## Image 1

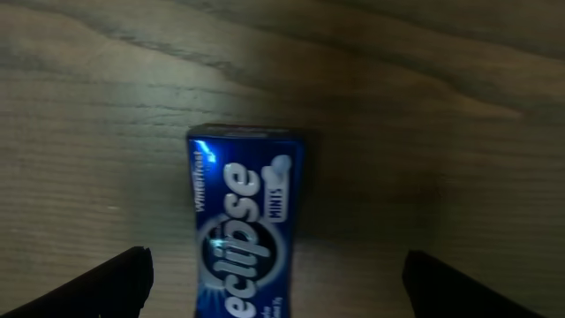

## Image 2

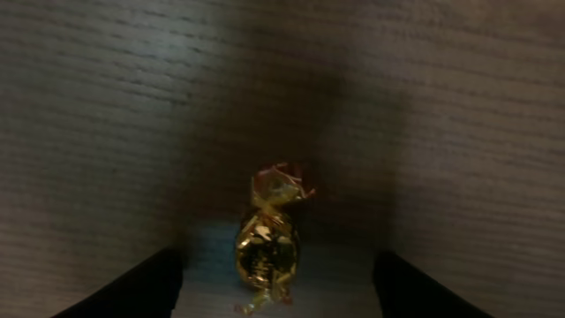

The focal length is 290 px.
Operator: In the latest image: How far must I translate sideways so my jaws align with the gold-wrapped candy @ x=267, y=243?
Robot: Close to 0.4 cm to the left.
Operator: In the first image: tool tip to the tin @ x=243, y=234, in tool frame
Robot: I'd say 1.3 cm to the left, 0.6 cm up and 0.1 cm forward.
